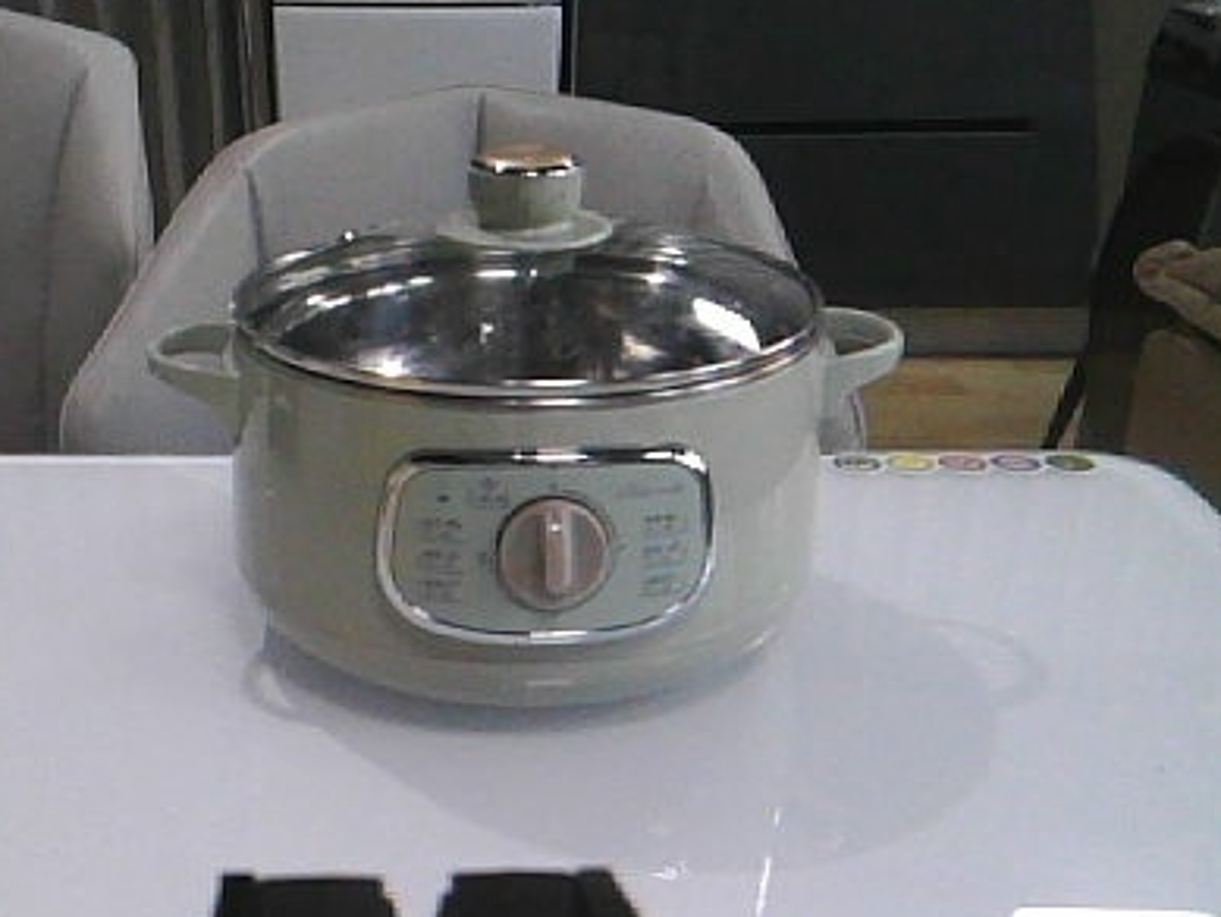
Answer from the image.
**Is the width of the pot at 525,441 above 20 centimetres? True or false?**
true

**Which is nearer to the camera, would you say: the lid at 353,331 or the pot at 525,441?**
the pot

